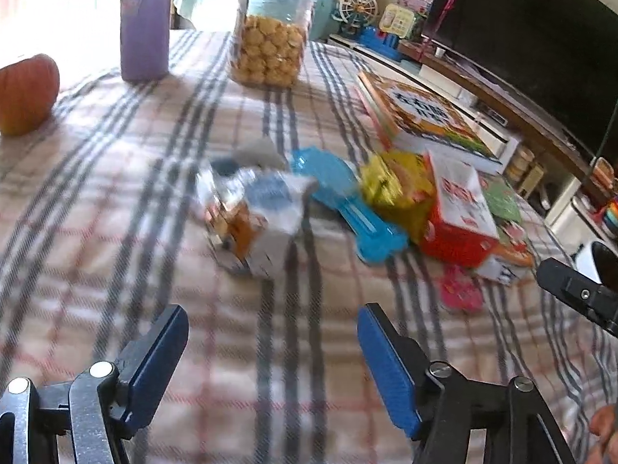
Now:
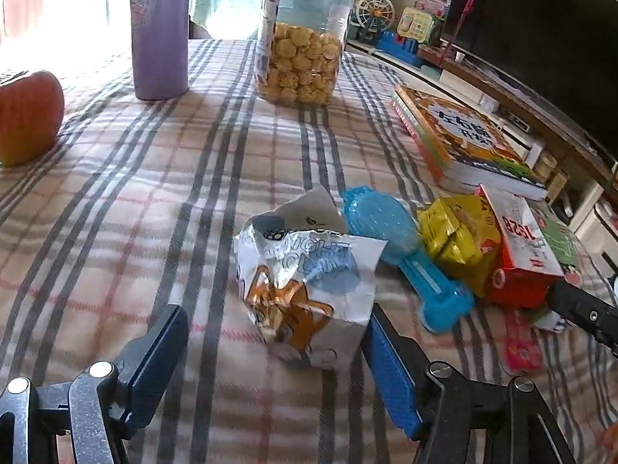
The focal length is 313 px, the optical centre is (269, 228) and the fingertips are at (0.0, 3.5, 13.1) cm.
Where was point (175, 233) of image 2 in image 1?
[149, 178]
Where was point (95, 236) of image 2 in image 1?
[83, 182]
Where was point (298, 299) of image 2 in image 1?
[240, 213]
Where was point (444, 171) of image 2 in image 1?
[393, 141]
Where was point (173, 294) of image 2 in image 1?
[145, 222]
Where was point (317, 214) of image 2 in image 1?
[264, 159]
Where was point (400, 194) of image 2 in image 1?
[348, 158]
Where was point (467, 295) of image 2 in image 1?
[401, 237]
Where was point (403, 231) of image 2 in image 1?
[342, 181]
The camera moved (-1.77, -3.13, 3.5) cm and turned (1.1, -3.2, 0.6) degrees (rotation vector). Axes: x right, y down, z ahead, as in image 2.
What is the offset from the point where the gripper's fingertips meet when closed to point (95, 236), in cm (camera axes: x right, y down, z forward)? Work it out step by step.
In image 1: (83, 182)
Lens distortion: too large to triangulate
Depth ≈ 15.8 cm
Right of the camera ≈ -9.9 cm
Down from the camera ≈ 0.5 cm
From the fingertips = (right, down, depth) - fingertips = (-9.9, 0.5, 15.8) - (0.0, 3.5, 13.1) = (-9.9, -3.0, 2.7) cm
Would closing now pinch that exact spot? no
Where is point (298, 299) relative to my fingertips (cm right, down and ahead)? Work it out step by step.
In image 1: (240, 213)
Lens distortion: small
With the camera's turn undone = (240, 213) rotated by (-1.1, 3.2, -0.6) degrees = (257, 219)
Parallax in y = 219 - 299 = -80 px
Pixels from centre = 219 - 228 = -9 px
Depth = (focal length · move down - pixels from centre · move ahead) / parallax = (313 · (-3.13) - (-9) · 3.5) / (-80) = (-979.69 - (-31.5)) / (-80) = -948.19 / (-80) = 11.9 cm
Right of the camera = (x - centre x) · depth / focal length = (298 - 269) · 11.9 / 313 = 1.1 cm
Down from the camera = (y - centre y) · depth / focal length = (299 - 228) · 11.9 / 313 = 2.7 cm
From the fingertips = (right, down, depth) - fingertips = (1.1, 2.7, 11.9) - (0.0, 3.5, 13.1) = (1.1, -0.8, -1.2) cm
Would closing now pinch that exact spot? maybe
